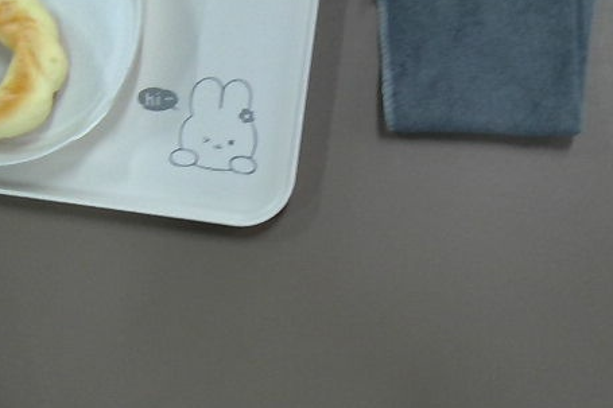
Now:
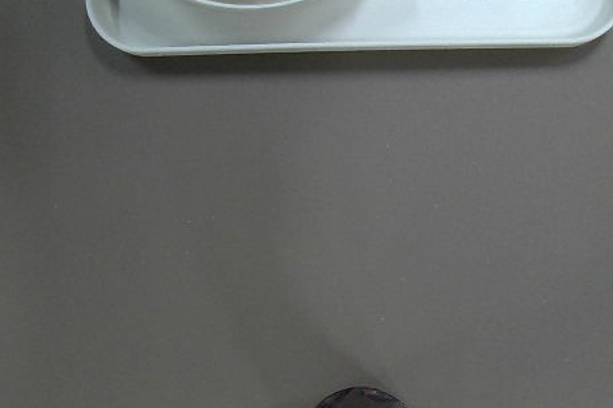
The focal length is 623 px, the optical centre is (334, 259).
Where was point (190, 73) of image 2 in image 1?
out of view
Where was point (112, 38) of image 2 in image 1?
out of view
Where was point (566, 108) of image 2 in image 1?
[235, 275]
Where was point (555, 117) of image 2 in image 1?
[225, 281]
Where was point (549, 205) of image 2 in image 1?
[207, 354]
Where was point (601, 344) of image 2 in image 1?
out of view
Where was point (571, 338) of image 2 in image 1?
out of view
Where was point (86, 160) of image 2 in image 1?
out of view
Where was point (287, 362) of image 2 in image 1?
out of view
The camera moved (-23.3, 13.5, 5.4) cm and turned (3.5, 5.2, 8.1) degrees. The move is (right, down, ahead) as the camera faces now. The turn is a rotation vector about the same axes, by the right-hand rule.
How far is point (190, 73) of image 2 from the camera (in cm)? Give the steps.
In image 1: out of view, so can't triangulate
Depth by eye ≈ 36.5 cm
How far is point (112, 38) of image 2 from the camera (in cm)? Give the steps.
In image 1: out of view, so can't triangulate
Depth by eye ≈ 35.8 cm
